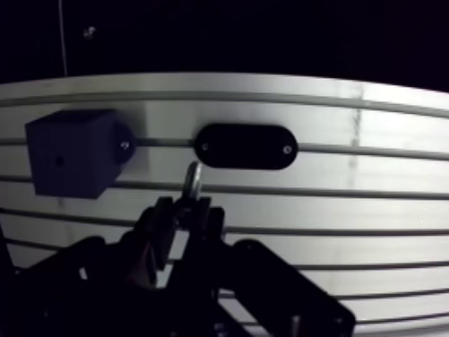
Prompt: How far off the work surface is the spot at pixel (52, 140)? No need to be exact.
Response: 0.07 m.

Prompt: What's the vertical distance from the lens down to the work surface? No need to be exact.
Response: 0.35 m.

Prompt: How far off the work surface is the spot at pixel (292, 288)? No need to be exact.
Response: 0.26 m.

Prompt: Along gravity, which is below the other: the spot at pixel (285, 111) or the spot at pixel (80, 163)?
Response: The spot at pixel (285, 111).

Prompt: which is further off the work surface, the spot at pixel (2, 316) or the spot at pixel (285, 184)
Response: The spot at pixel (2, 316).

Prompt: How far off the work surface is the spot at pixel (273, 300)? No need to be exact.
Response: 0.26 m.

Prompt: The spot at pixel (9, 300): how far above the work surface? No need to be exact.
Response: 0.28 m.

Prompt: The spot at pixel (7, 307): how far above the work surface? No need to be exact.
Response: 0.28 m.

